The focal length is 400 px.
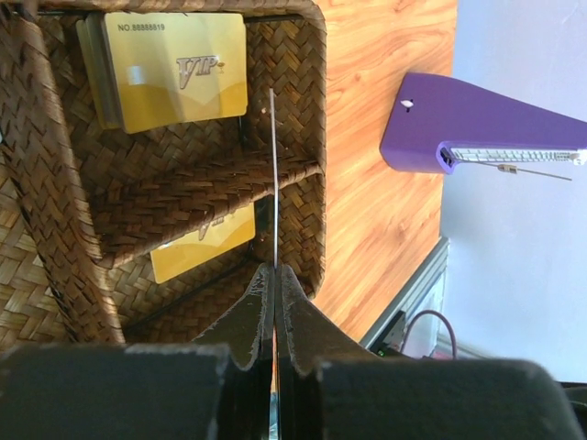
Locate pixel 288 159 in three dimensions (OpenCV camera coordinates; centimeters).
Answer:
(-0.4, -4.0, 26.4)

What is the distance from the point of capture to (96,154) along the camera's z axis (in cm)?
21.4

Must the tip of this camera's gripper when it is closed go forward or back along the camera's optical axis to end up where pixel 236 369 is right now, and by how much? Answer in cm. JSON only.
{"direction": "back", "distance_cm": 11.0}

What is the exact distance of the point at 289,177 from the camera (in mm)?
232

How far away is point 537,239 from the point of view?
2.296ft

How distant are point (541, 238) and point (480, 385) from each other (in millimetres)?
780

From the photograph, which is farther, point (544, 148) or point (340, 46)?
point (544, 148)

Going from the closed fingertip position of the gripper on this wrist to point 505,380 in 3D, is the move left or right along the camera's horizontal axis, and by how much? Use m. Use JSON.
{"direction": "right", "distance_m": 0.024}

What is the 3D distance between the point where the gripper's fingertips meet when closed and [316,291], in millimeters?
143

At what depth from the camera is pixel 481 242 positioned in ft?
2.523

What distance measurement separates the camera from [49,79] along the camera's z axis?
0.397 feet

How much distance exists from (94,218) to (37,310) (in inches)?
2.66

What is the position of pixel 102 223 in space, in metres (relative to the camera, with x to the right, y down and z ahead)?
(-0.093, 0.002, 0.188)

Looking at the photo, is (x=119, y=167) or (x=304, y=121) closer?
(x=119, y=167)

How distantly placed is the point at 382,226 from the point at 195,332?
1.132ft

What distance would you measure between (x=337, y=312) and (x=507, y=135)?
276mm

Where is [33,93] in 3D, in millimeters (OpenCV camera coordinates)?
(-88, -43, 130)

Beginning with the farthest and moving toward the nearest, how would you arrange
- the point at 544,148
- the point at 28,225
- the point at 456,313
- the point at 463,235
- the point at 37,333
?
the point at 456,313 > the point at 463,235 > the point at 544,148 > the point at 37,333 > the point at 28,225

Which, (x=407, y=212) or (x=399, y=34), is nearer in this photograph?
(x=399, y=34)

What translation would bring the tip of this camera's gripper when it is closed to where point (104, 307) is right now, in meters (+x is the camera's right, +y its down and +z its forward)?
(-0.070, 0.017, 0.008)

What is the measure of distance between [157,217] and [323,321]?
0.126 m

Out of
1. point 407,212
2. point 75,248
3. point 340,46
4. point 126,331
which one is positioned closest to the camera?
point 75,248

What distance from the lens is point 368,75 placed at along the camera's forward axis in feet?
1.362

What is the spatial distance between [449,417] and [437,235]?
753 millimetres

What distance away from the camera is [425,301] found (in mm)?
778

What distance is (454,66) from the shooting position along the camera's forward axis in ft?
2.082

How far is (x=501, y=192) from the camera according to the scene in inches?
27.37
